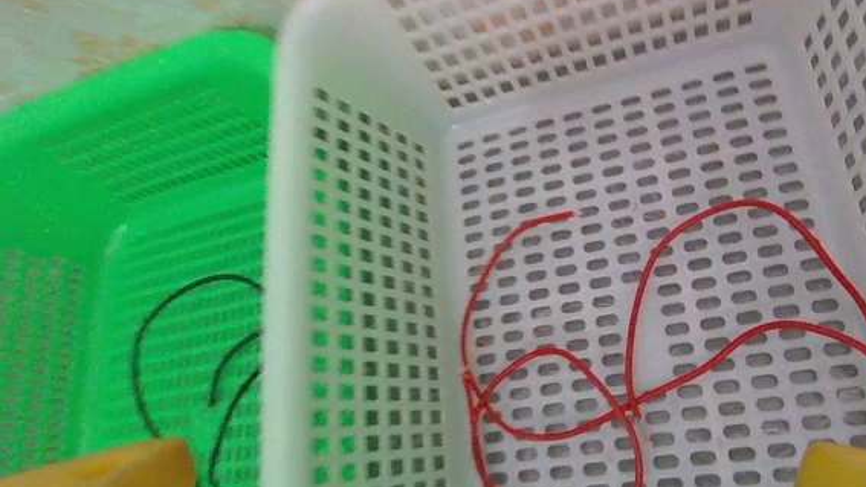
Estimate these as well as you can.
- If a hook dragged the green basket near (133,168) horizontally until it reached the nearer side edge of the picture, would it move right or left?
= left
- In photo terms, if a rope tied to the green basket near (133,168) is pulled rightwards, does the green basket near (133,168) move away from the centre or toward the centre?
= toward the centre
